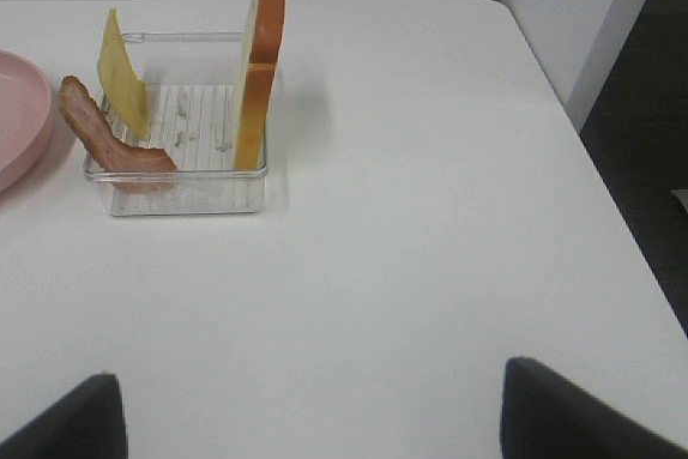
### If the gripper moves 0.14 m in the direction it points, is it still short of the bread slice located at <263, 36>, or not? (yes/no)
Yes.

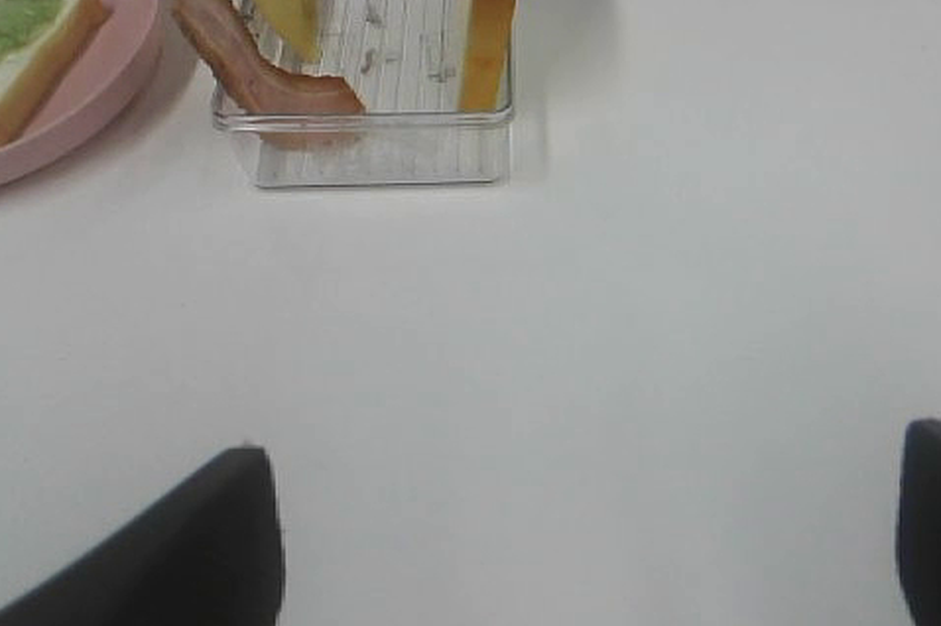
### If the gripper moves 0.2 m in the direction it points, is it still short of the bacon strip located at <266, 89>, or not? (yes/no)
Yes.

